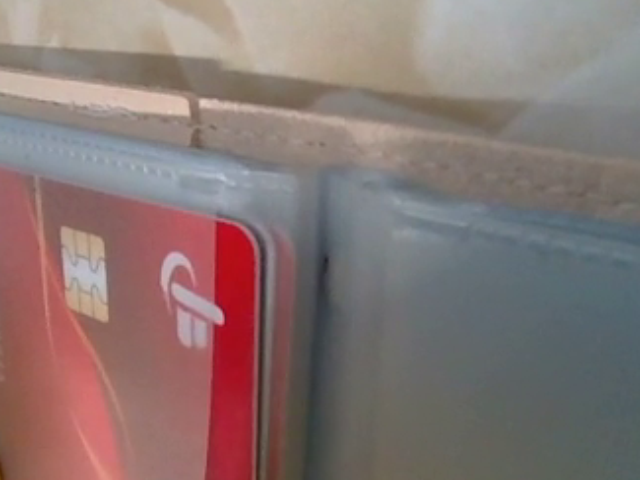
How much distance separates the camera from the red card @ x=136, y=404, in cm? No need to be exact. It's 9 cm away.
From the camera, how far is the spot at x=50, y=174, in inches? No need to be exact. Maybe 4 in.
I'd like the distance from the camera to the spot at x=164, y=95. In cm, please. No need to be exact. Close to 9 cm.
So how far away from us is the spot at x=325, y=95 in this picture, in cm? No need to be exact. Its depth is about 8 cm.
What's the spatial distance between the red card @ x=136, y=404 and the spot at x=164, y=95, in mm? Somewhere around 37 mm.
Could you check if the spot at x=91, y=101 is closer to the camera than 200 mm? yes
